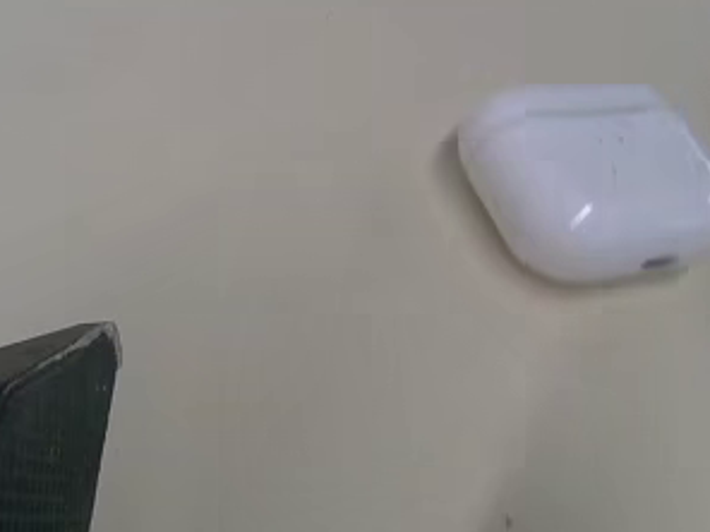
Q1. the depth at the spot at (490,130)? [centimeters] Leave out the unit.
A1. 20.1

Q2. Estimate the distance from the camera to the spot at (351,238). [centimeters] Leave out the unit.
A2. 18.9

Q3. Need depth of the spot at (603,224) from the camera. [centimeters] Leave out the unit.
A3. 18.7

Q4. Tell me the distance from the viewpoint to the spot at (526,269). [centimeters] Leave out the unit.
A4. 19.6

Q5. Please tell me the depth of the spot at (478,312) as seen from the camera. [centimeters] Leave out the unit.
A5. 18.4

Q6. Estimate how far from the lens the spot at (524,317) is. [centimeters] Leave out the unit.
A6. 18.6

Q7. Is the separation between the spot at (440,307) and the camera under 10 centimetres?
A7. No

